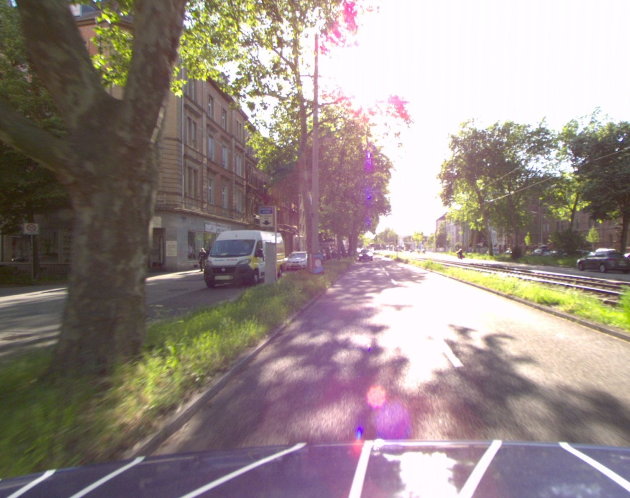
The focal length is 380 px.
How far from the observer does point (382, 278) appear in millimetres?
19981

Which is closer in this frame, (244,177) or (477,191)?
(244,177)

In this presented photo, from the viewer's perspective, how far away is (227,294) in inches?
581

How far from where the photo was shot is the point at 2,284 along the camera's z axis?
21987 millimetres

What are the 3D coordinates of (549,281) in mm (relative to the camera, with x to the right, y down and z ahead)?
(11502, 1559, 17053)

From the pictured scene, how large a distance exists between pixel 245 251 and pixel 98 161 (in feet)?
45.5

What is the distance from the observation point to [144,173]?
14.2 feet

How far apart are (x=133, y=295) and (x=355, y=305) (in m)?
7.52

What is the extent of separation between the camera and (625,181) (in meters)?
29.8

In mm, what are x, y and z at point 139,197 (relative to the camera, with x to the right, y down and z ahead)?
(-1748, -526, 4213)

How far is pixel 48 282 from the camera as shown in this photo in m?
22.1

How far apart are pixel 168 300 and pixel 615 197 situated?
36441mm

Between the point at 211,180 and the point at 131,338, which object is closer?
the point at 131,338

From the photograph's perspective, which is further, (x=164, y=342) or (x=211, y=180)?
(x=211, y=180)

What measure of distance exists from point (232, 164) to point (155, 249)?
540 inches

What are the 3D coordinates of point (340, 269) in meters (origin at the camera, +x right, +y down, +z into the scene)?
(1.78, 1.27, 23.95)

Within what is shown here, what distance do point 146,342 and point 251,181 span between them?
40.5m

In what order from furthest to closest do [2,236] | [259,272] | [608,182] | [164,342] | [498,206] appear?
1. [498,206]
2. [608,182]
3. [2,236]
4. [259,272]
5. [164,342]

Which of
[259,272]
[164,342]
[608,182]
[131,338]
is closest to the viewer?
[131,338]

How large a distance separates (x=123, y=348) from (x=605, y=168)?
4101 cm

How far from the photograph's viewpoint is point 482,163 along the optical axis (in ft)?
140

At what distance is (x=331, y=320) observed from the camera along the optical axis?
901 cm

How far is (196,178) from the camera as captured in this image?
98.9 ft
